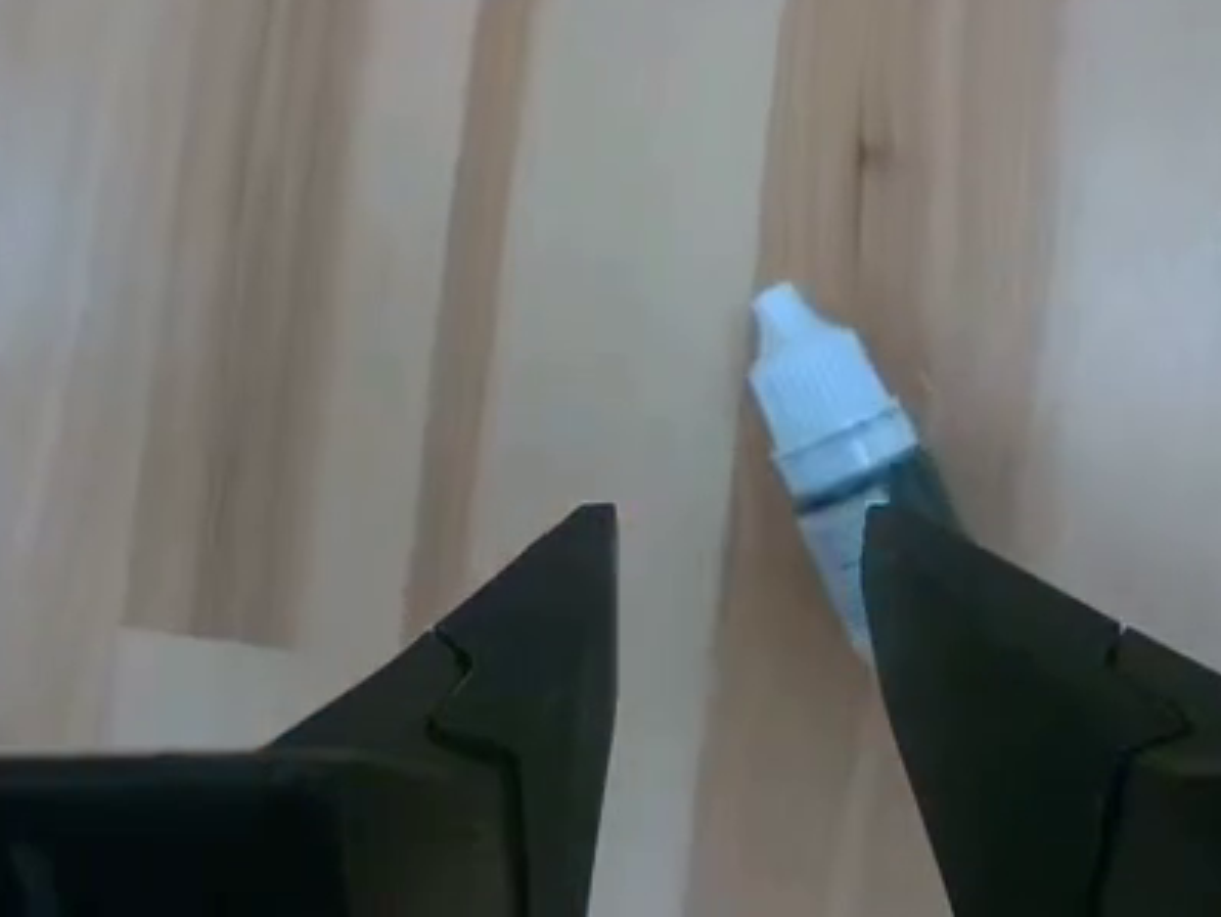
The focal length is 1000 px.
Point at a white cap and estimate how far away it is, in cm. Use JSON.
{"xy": [839, 424], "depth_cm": 12.0}
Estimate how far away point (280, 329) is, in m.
0.15
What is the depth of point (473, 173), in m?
0.14
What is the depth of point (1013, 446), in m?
0.13
